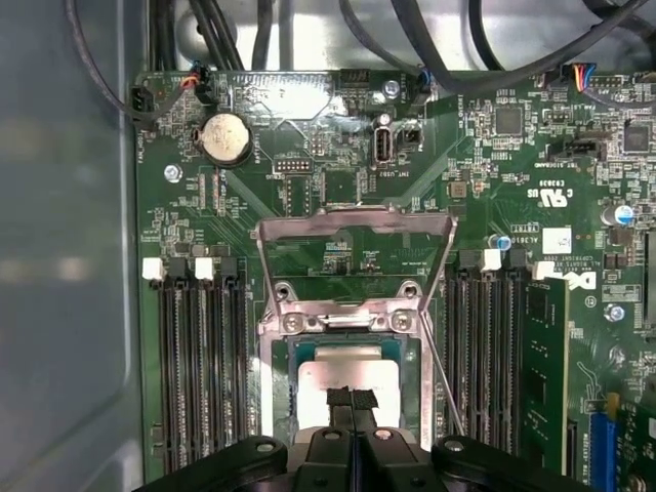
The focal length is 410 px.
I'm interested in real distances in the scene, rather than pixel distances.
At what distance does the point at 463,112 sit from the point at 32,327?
0.591 feet

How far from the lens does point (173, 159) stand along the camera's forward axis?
0.177 m

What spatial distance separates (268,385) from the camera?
0.180 metres

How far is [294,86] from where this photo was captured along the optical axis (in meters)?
0.177

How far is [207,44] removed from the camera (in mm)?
186

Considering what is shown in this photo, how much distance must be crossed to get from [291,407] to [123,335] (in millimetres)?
78

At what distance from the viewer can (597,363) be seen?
0.185m

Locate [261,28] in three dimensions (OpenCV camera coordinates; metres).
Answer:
(-0.031, -0.106, 0.191)

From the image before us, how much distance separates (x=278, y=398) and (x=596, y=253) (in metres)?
0.158

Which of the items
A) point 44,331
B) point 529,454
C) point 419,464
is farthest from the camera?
point 529,454

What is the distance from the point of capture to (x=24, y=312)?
4.44 inches

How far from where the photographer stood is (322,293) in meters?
0.181

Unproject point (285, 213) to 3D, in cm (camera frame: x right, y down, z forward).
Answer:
(-1.9, -1.6, 17.9)

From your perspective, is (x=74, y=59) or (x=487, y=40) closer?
(x=74, y=59)

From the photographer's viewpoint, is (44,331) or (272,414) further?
(272,414)

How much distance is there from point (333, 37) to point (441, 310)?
13.7cm

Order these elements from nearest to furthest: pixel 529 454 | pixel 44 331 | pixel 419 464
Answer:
pixel 419 464, pixel 44 331, pixel 529 454

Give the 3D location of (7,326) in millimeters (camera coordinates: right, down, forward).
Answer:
(-85, 20, 107)

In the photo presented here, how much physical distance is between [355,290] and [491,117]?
9.8cm

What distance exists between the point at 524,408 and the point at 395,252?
0.291ft

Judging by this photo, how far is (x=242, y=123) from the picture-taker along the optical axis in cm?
17.1

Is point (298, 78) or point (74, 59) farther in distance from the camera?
point (298, 78)

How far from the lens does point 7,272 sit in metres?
0.107
